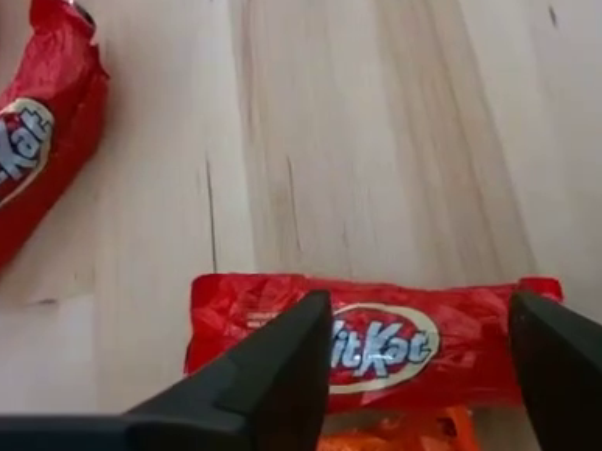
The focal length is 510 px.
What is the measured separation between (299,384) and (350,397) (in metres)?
0.037

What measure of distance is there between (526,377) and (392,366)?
1.16 inches

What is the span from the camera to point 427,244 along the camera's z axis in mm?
132

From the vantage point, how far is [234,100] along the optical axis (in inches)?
5.93

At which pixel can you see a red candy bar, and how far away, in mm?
[372, 346], 111 mm

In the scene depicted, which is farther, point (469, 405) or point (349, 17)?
point (349, 17)

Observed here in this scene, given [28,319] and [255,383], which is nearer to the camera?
[255,383]

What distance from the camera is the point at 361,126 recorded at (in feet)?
0.467

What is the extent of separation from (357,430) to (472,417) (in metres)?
0.030

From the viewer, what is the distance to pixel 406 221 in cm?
13.4

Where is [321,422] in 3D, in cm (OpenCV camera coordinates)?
(0.4, 3.7, 9.5)

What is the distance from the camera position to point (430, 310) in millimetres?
113

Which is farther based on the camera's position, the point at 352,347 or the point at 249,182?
the point at 249,182

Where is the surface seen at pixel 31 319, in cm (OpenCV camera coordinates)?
(-7.1, 2.5, 14.6)

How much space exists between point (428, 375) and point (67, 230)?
106 millimetres

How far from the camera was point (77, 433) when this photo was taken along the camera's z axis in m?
0.038

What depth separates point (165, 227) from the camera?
14.5 cm

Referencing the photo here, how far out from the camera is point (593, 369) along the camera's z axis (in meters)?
0.067
